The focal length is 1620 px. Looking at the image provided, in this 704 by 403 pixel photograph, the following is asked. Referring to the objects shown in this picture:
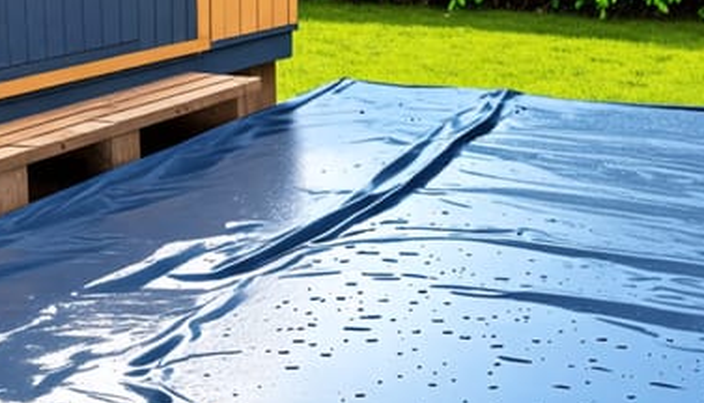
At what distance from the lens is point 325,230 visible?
214 inches

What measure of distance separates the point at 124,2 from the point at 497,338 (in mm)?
2975

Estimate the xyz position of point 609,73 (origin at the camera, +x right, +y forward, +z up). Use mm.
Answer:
(1324, 8499, 656)

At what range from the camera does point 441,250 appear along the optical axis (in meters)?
5.16

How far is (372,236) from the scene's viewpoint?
5.36m

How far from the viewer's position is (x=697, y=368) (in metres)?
4.14

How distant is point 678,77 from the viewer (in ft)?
27.4

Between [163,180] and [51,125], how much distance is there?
467 mm

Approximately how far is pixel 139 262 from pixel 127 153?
4.38ft

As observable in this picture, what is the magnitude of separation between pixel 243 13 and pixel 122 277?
3.02 m

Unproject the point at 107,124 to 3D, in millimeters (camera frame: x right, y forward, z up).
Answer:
(-914, 6031, 290)

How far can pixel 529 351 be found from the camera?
4237 mm

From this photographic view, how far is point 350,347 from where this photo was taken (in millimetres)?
4260

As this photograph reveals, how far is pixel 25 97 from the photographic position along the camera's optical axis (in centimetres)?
612

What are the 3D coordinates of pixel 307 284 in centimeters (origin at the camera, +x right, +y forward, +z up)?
(-13, 481, -25)

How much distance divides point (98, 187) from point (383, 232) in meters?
1.15

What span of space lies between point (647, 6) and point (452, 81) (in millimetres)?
2594

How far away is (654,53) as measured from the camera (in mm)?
9139
